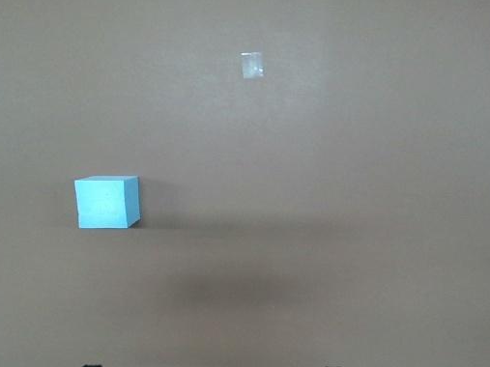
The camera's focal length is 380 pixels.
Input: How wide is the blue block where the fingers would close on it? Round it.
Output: Approx. 7 centimeters.
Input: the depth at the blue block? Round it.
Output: Approx. 46 centimeters.
